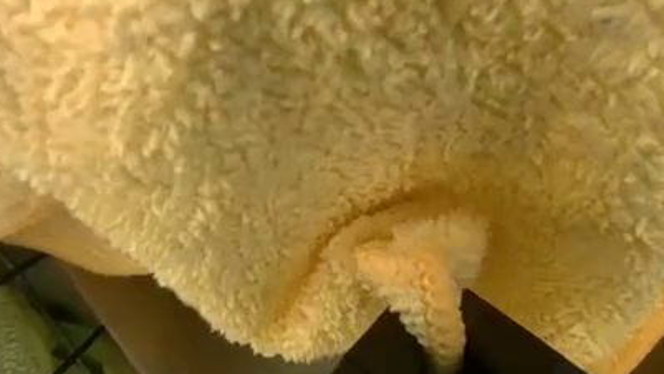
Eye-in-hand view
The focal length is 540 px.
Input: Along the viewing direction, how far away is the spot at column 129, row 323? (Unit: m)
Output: 0.147 m
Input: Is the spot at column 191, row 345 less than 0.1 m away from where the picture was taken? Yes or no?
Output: no
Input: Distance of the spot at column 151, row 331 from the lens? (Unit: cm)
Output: 15.0 cm
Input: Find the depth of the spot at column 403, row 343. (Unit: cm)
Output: 7.6 cm
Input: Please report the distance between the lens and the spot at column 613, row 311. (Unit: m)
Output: 0.100 m
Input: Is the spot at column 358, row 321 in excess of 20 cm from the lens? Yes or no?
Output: no
